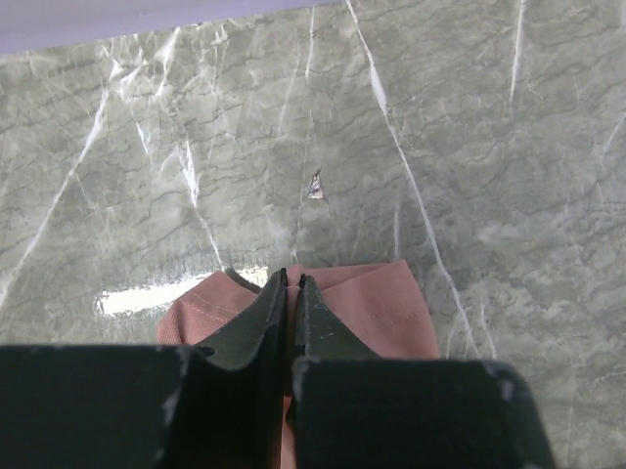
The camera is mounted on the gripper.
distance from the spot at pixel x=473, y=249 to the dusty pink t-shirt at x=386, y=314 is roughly 5.4 centimeters
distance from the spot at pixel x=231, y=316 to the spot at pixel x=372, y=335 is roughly 6.3 centimeters
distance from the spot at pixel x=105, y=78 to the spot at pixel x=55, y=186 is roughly 5.7 centimeters
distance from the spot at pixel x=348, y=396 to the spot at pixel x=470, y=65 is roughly 20.0 centimeters
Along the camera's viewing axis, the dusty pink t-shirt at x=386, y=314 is 17.2 centimeters out.
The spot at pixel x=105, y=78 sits 18.4 centimeters from the camera.
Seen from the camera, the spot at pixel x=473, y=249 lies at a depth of 18.3 centimeters.
